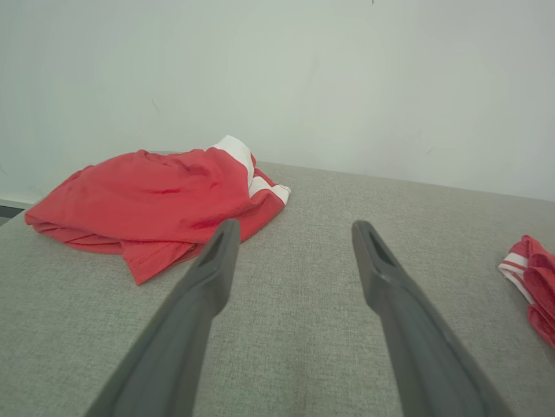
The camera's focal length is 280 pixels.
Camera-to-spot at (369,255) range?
Roughly 0.092 m
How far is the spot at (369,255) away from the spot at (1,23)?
Roughly 0.818 m
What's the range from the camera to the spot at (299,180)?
Roughly 0.383 m
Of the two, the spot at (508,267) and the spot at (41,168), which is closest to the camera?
The spot at (508,267)
